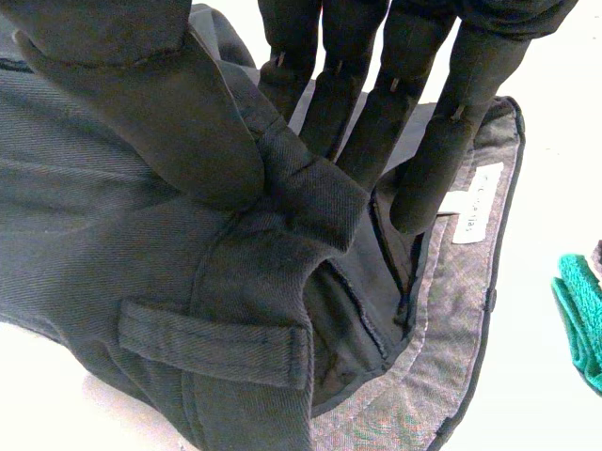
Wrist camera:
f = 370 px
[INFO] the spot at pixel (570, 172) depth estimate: 23.5 inches.
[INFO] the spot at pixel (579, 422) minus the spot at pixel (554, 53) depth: -12.2 inches.
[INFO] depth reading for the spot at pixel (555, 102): 22.6 inches.
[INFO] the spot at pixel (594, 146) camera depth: 22.5 inches.
